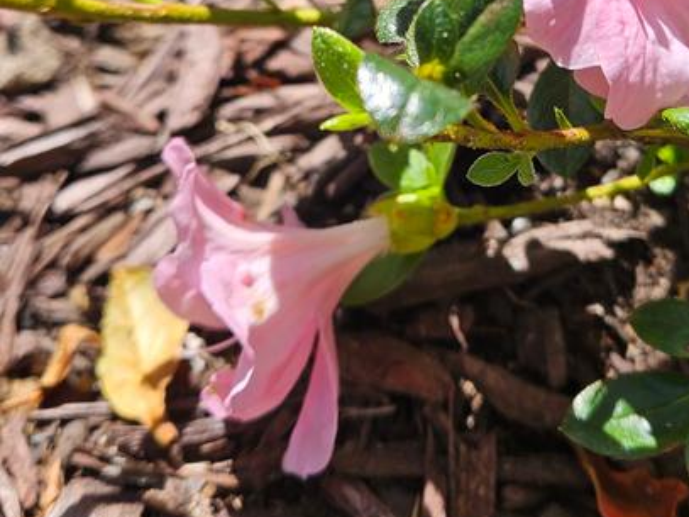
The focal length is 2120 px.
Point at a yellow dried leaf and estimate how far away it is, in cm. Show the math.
Position in the image: (139, 350)
Opposite edges: (131, 266), (161, 441)
Apparent size = √((161 − 131)² + (441 − 266)²) = 178 px
True size ≈ 3.4 cm
Distance from the camera = focal length × true size / apparent size = 2120 × 3.4 / 178 = 40.5 cm
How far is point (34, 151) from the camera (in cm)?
44.4
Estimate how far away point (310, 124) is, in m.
0.446
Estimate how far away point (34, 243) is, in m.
0.429
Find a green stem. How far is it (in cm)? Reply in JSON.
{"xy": [569, 197], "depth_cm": 36.0}
